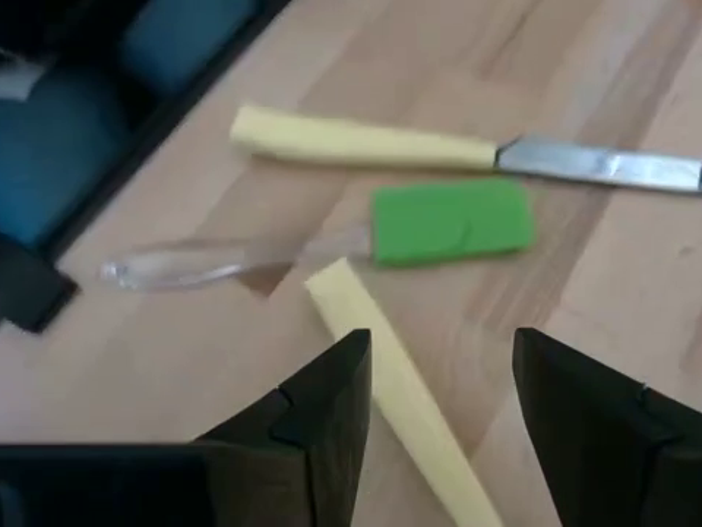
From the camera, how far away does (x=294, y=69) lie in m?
0.232

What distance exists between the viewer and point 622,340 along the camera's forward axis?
155 mm

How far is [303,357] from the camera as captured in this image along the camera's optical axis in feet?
0.578

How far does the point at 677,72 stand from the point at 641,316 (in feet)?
0.372

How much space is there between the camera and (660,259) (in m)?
0.162

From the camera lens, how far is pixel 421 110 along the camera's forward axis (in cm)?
20.8

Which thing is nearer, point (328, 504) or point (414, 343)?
point (328, 504)

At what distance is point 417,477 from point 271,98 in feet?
0.577

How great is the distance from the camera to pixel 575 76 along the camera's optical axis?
0.654ft

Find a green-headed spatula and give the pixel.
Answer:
[454, 221]

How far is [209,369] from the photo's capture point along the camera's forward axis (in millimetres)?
182

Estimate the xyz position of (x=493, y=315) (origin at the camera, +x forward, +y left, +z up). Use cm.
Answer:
(16.7, -5.2, -1.9)

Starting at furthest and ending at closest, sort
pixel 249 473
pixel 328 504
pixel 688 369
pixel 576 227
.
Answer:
pixel 576 227 > pixel 688 369 > pixel 328 504 > pixel 249 473

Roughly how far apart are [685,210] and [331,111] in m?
0.152

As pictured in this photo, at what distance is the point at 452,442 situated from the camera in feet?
0.505

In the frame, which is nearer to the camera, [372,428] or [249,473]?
[249,473]

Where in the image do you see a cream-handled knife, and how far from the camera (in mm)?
[363,142], 196 mm

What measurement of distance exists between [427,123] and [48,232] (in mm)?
176

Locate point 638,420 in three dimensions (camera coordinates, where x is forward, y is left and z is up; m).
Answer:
(0.059, -0.038, -0.021)
